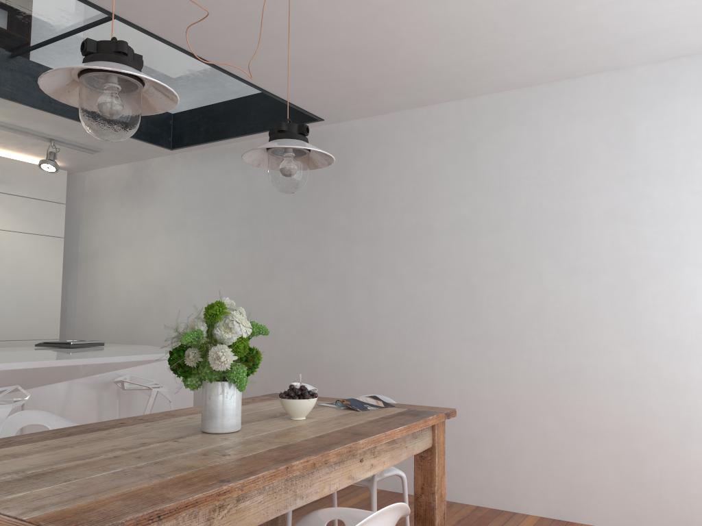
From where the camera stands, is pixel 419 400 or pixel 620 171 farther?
pixel 419 400

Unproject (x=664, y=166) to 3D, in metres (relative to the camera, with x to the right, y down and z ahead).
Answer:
(1.67, -0.51, 3.24)

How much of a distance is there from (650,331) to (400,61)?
197cm

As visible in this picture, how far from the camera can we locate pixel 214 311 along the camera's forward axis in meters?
1.94

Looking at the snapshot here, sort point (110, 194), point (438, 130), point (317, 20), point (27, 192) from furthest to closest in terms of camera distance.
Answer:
1. point (110, 194)
2. point (27, 192)
3. point (438, 130)
4. point (317, 20)

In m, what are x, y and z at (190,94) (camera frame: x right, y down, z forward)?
(-1.22, -1.29, 4.65)

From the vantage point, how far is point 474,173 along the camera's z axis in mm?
3797

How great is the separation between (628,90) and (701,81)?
35cm

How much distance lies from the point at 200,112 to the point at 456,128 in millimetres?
2178

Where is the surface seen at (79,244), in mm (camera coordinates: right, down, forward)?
(-2587, -173, 5802)

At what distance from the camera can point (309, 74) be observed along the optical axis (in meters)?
3.50

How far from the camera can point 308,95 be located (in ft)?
12.6

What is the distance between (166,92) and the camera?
1.77 meters

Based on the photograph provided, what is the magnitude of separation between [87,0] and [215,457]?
214cm

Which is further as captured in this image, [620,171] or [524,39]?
[620,171]

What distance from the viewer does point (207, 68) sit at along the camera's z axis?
4.15 metres

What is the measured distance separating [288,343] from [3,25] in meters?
2.68

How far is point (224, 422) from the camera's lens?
198 centimetres

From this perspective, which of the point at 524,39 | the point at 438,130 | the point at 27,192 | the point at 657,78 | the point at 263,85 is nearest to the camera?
the point at 524,39

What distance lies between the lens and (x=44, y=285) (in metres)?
5.34

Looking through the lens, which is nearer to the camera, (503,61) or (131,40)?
(503,61)

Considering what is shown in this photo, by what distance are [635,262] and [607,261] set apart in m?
0.14

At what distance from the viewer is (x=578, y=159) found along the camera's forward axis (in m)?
3.48
